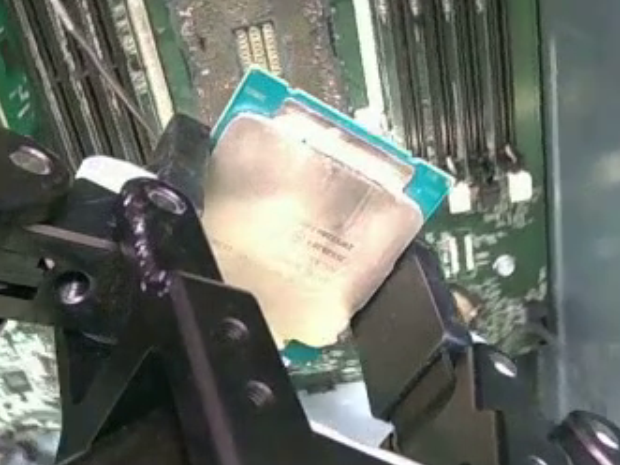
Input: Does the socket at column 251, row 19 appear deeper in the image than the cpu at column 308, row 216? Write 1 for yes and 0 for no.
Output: 1
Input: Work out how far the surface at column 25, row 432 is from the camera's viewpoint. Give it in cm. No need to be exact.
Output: That's 32 cm.
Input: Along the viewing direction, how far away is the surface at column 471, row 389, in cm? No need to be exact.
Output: Roughly 12 cm from the viewpoint.
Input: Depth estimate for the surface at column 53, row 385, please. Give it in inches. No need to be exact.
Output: It's 12 in away.
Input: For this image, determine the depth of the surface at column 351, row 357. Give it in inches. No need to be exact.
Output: It's roughly 12 in from the lens.
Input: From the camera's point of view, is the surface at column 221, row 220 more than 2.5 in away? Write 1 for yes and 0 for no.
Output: 1
